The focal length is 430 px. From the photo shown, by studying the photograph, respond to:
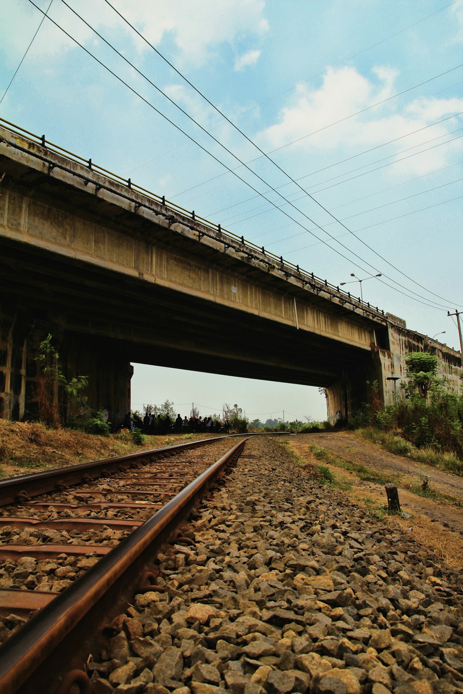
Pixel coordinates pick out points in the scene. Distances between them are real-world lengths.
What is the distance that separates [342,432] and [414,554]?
87.7 ft

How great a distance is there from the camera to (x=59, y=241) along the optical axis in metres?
13.1

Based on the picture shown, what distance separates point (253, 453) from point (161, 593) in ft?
32.7

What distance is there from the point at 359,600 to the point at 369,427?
78.9 ft

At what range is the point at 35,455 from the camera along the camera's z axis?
1032 cm

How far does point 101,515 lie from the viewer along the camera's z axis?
396 centimetres

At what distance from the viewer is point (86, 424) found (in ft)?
54.3

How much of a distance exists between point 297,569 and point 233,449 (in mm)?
8840

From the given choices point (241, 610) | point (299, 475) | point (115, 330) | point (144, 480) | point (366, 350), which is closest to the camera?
point (241, 610)

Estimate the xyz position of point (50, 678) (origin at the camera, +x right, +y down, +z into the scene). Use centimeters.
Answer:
(-60, 110, 142)

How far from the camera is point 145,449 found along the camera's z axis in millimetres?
15352

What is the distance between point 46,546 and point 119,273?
12579mm

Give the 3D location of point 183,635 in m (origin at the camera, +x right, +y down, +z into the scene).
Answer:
(-0.21, 1.26, 1.88)

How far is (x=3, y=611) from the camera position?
6.55 feet

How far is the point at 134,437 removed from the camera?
17.6 metres

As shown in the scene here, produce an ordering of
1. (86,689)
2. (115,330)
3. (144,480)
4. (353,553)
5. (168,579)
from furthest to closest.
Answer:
(115,330) → (144,480) → (353,553) → (168,579) → (86,689)

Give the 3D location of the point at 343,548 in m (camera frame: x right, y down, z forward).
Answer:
(0.83, 1.49, 3.17)

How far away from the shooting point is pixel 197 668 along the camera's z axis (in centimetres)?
161

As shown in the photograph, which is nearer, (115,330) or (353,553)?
(353,553)

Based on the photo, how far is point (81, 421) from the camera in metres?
17.4

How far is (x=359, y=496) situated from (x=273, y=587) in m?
5.32

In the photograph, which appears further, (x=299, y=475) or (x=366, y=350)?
(x=366, y=350)

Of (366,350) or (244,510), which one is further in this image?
(366,350)
